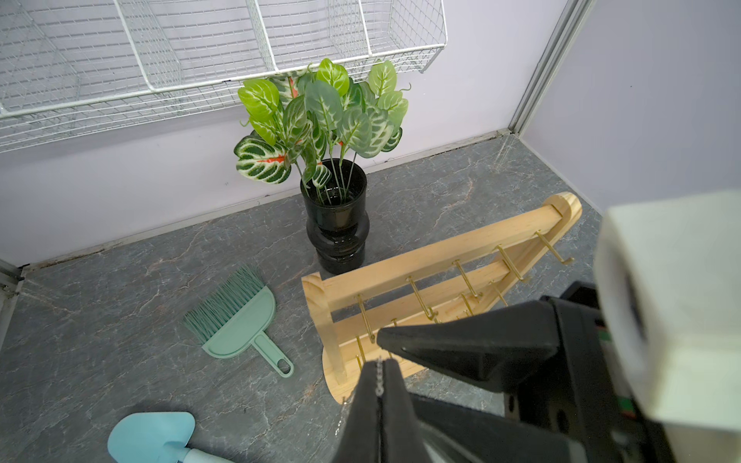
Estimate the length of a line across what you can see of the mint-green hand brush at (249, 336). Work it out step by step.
Physical span ~ 16.2 cm
Edge pixels: (215, 291), (273, 367)
Apparent span = sqrt((273 - 215)**2 + (367 - 291)**2) = 96 px
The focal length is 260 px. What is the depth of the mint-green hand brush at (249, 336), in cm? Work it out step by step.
Distance from the camera = focal length * physical span / apparent span = 260 * 16.2 / 96 = 43.9 cm
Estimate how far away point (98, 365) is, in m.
0.385
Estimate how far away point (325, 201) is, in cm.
39.5
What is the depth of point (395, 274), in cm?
18.2
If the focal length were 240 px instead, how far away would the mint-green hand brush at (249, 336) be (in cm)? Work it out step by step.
Distance from the camera = focal length * physical span / apparent span = 240 * 16.2 / 96 = 40.5 cm
